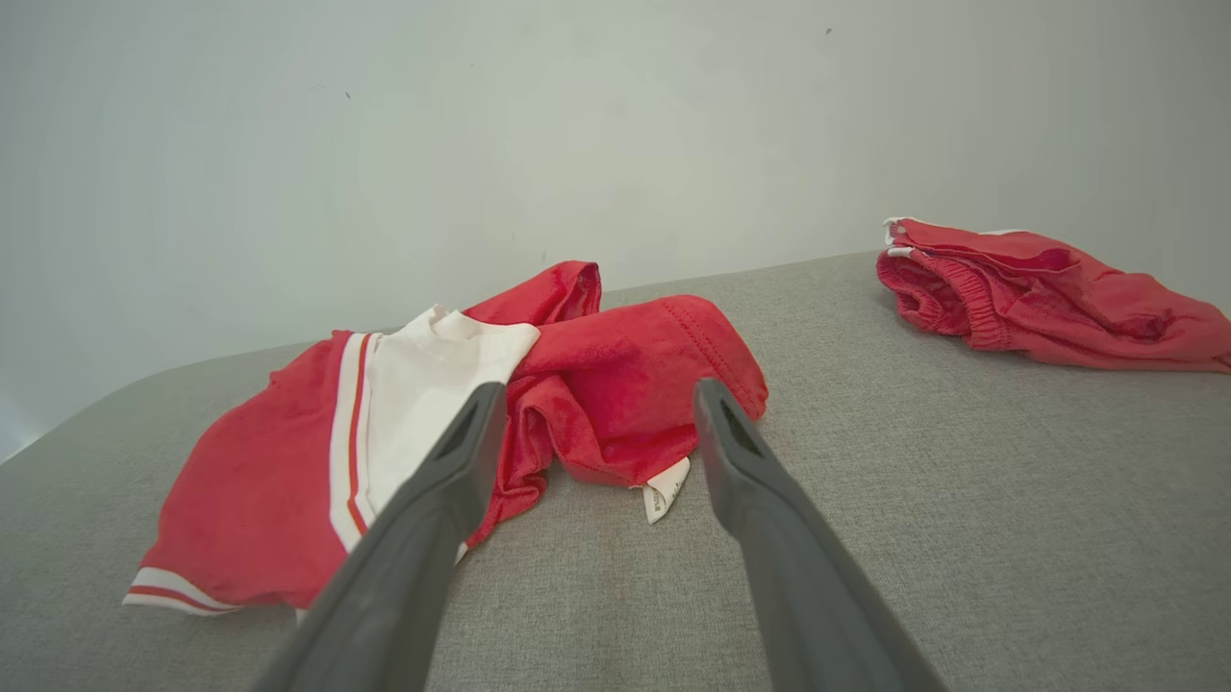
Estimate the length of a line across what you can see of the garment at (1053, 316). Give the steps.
Actual span ≈ 6.5 cm
Edges: (1045, 361), (1067, 245)
Span in pixels = sqrt((1067 - 1045)^2 + (361 - 245)^2) = 118 px
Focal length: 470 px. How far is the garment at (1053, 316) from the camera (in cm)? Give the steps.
Depth = focal length * actual span / span in pixels = 470 * 6.5 / 118 = 25.9 cm
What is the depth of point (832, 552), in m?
0.068
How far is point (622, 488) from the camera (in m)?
0.240
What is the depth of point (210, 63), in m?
0.558
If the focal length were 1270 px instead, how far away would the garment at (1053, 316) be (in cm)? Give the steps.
Depth = focal length * actual span / span in pixels = 1270 * 6.5 / 118 = 70.0 cm
